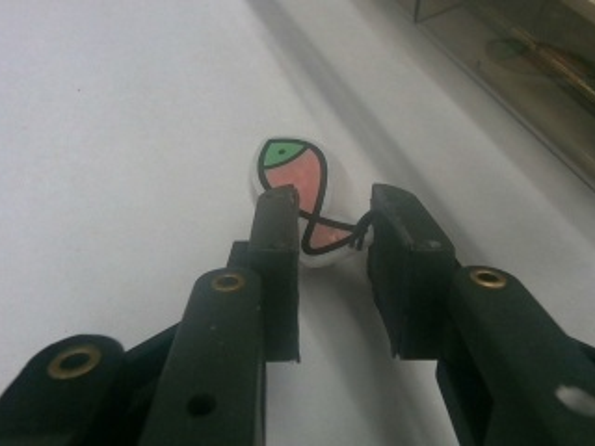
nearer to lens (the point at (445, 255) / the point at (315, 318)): the point at (445, 255)
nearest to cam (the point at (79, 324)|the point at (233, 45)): the point at (79, 324)
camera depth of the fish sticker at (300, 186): 10.7 cm
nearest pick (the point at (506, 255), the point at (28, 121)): the point at (506, 255)
